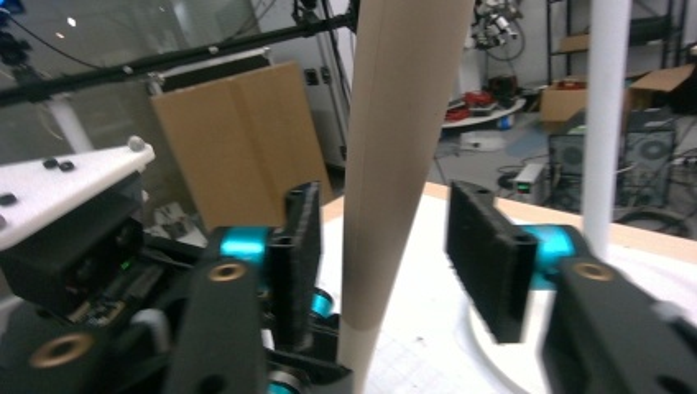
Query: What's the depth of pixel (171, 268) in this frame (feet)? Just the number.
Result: 0.6
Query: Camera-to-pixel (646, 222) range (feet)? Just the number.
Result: 4.7
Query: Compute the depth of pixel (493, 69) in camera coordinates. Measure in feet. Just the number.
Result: 10.5
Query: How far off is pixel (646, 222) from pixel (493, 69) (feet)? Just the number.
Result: 7.1
